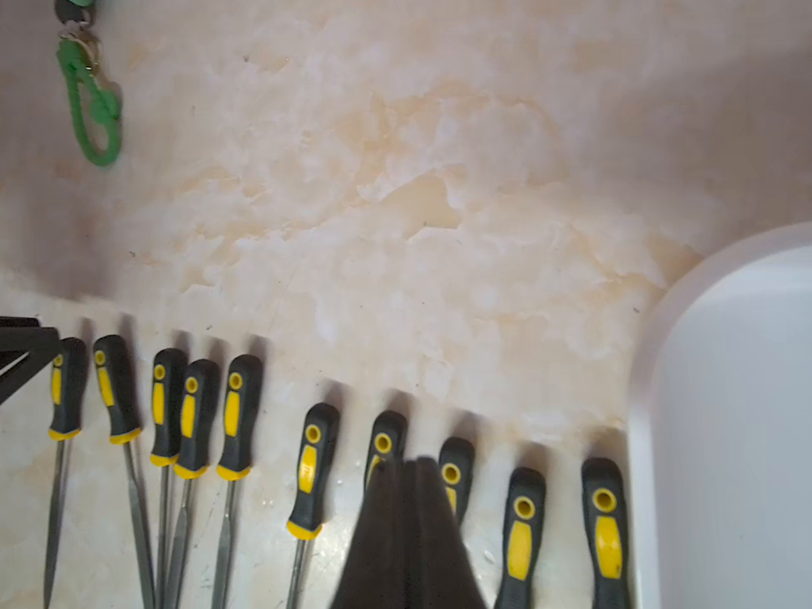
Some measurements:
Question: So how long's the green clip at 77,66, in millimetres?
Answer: That's around 90 mm.

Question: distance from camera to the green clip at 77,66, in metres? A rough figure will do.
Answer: The camera is 0.30 m from the green clip at 77,66.

